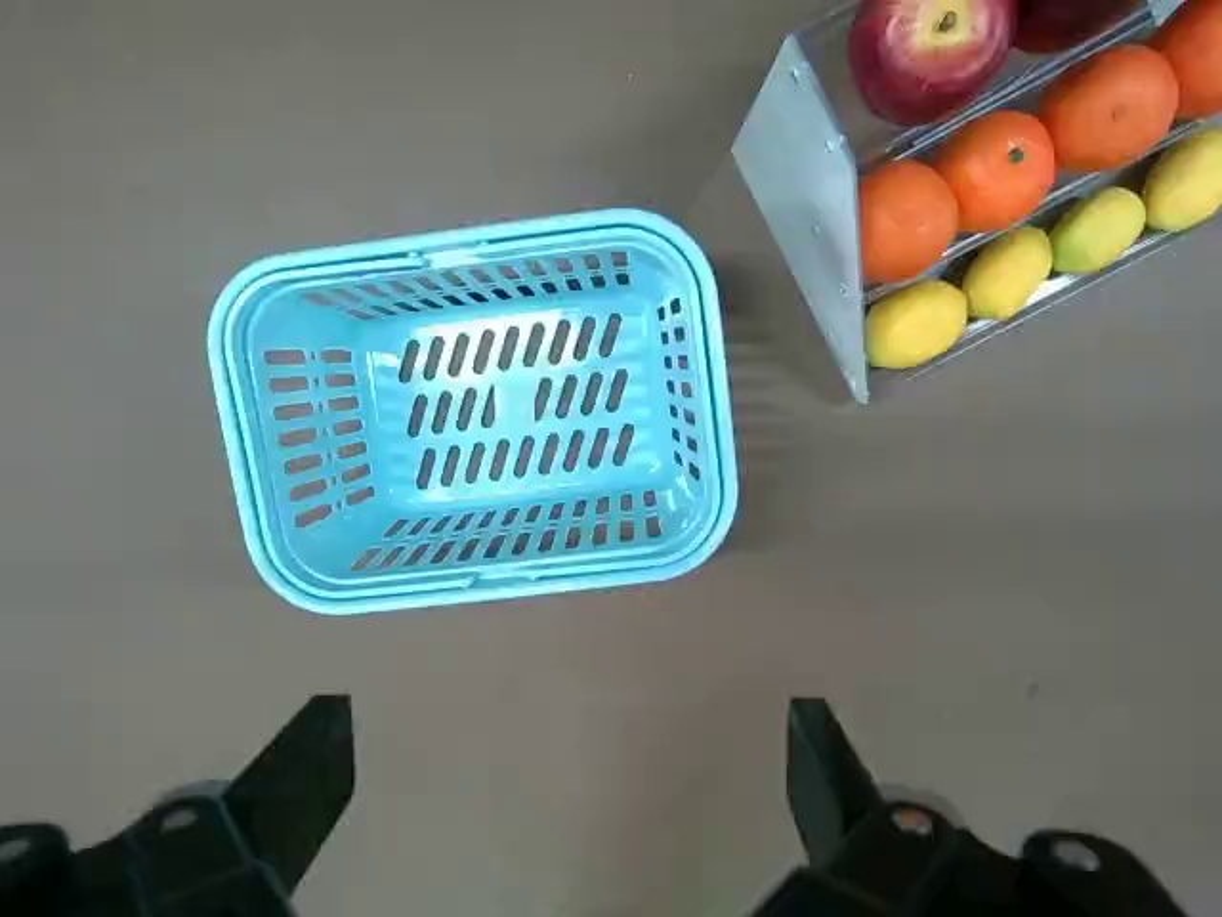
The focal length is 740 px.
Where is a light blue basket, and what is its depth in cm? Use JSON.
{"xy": [468, 415], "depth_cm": 64.4}
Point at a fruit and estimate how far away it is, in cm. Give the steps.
Pixel: (923, 56)
Edges: (850, 63), (1001, 63)
Size in pixels = 1001 − 850 = 151 px
Real size ≈ 7.2 cm
Distance from the camera = focal length × real size / size in pixels = 740 × 7.2 / 151 = 35.3 cm
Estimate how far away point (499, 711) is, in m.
0.683
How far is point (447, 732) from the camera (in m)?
0.688
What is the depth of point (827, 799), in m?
0.109
